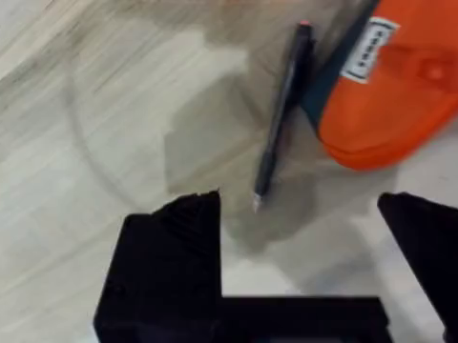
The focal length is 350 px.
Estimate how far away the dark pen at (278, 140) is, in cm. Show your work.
True size ≈ 14.0 cm
Edges: (261, 205), (309, 23)
Size in the image = √((309 − 261)² + (205 − 23)²) = 188 px
Distance = focal length × true size / size in the image = 350 × 14.0 / 188 = 26.1 cm
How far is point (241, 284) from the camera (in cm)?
31.1
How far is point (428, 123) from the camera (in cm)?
17.2
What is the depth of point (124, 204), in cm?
28.9
